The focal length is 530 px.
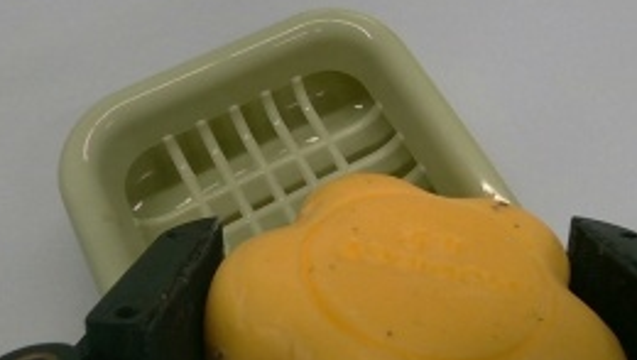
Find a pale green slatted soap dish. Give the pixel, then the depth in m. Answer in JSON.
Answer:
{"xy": [187, 123], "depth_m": 0.132}

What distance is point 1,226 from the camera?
0.145 metres

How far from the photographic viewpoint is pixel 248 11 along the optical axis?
0.174m

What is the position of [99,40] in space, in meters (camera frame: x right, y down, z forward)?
(-0.067, -0.042, 0.169)

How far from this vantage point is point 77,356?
0.066 metres

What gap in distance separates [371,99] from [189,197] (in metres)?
0.052

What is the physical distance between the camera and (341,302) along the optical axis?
67 mm

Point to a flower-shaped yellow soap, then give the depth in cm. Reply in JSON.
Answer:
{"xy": [420, 334], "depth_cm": 6.3}

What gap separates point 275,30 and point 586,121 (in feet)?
0.318

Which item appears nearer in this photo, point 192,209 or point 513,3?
point 192,209

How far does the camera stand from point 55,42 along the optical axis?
0.169m

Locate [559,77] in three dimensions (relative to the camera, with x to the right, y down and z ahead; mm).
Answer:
(75, -32, 165)

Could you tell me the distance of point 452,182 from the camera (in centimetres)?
12.2

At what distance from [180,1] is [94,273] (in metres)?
0.100

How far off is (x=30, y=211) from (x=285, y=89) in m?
0.077

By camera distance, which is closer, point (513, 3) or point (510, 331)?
point (510, 331)

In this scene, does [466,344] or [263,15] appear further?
[263,15]

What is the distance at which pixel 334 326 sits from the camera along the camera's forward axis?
0.065 meters

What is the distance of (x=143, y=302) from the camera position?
0.225ft
